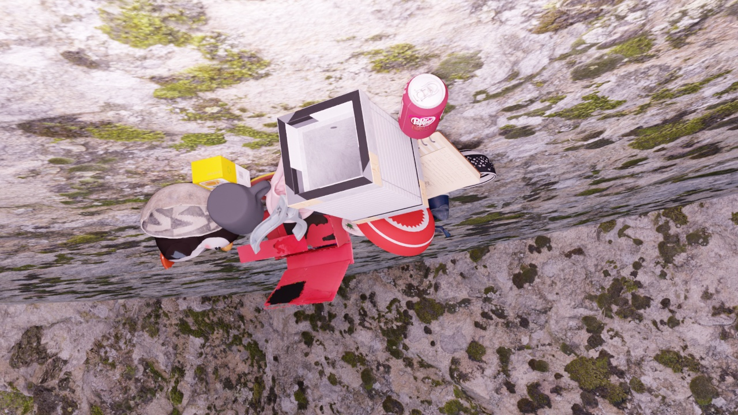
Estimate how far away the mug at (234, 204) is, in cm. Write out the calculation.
Edge pixels: (206, 208), (263, 208)
Actual span across the view ≈ 10.6 cm
Span in the image = 263 − 206 = 57 px
Focal length ≈ 530 px
Depth = focal length × actual span ÷ span in the image = 530 × 10.6 ÷ 57 = 98.6 cm
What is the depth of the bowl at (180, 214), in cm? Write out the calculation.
Edge pixels: (140, 227), (221, 227)
Actual span across the view ≈ 16.4 cm
Span in the image = 221 − 140 = 81 px
Depth = focal length × actual span ÷ span in the image = 530 × 16.4 ÷ 81 = 107.3 cm
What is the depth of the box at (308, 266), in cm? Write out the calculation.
Edge pixels: (332, 216), (284, 307)
Actual span across the view ≈ 25.1 cm
Span in the image = √((332 − 284)² + (307 − 216)²) = 103 px
Depth = focal length × actual span ÷ span in the image = 530 × 25.1 ÷ 103 = 129.2 cm
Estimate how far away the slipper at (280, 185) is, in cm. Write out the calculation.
Edge pixels: (280, 158), (312, 213)
Actual span across the view ≈ 12.1 cm
Span in the image = √((312 − 280)² + (213 − 158)²) = 64 px
Depth = focal length × actual span ÷ span in the image = 530 × 12.1 ÷ 64 = 100.2 cm
